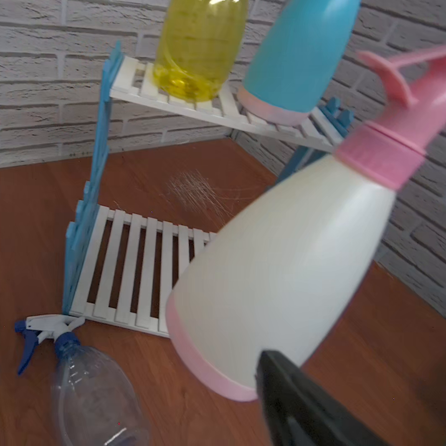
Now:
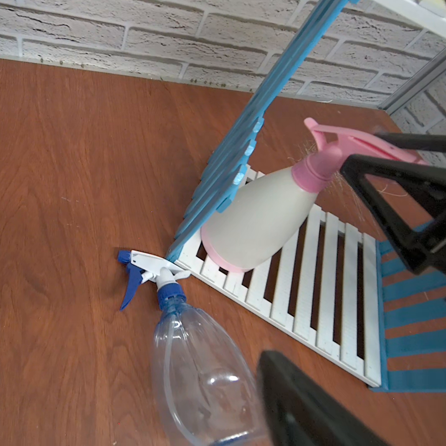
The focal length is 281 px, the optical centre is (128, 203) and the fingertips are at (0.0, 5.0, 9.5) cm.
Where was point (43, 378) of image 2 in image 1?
out of view
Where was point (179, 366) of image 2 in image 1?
[79, 408]
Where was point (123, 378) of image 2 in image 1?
[34, 439]
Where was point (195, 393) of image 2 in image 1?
[98, 427]
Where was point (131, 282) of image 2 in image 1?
[27, 346]
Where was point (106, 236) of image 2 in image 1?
[3, 314]
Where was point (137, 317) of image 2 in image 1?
[41, 377]
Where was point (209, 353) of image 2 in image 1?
[105, 387]
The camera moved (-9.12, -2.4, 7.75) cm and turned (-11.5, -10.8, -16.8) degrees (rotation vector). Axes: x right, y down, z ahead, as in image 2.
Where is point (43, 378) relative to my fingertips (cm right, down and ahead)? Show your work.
In image 1: out of view, so can't triangulate
Estimated depth ≈ 27.1 cm
Right of the camera ≈ -8.2 cm
Down from the camera ≈ 15.7 cm
Offset = (right, down, depth) − fingertips = (-8.2, 15.7, 27.1) − (0.0, 5.0, 9.5) = (-8.2, 10.7, 17.6) cm
Would the fingertips close on that exact spot? no
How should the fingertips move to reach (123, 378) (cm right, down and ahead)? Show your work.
In image 1: (34, 439)
Lens distortion: small
Without the rotation = (34, 439) rotated by (11.5, 10.8, 16.8) degrees = (52, 324)
Parallax in x = 52 − 123 = -71 px
Pixels from centre = 52 − 128 = -76 px
Depth = (focal length × move right − pixels from centre × move ahead) ÷ parallax = (281 × (-9.12) − (-76) × 7.75) ÷ (-71) = (-2562.72 − (-589)) ÷ (-71) = -1973.72 ÷ (-71) = 27.8 cm
Right of the camera ≈ -0.5 cm
Down from the camera ≈ 16.2 cm
Offset = (right, down, depth) − fingertips = (-0.5, 16.2, 27.8) − (0.0, 5.0, 9.5) = (-0.5, 11.2, 18.3) cm
Would the fingertips close on that exact spot? no
